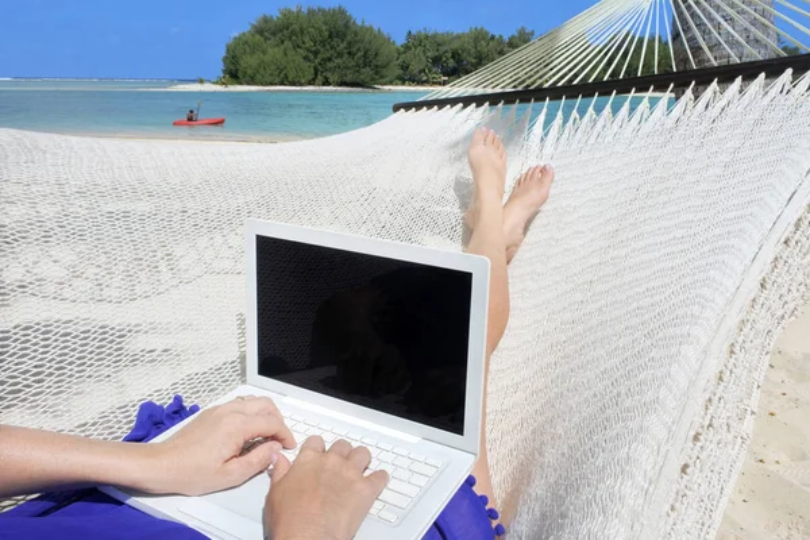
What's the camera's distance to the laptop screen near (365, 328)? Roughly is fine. It's 103 cm away.
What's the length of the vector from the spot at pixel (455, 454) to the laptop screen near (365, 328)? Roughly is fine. Straight line: 20 cm.
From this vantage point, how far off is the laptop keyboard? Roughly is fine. Roughly 99 cm.
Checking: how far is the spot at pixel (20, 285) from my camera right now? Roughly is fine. That's 117 cm.
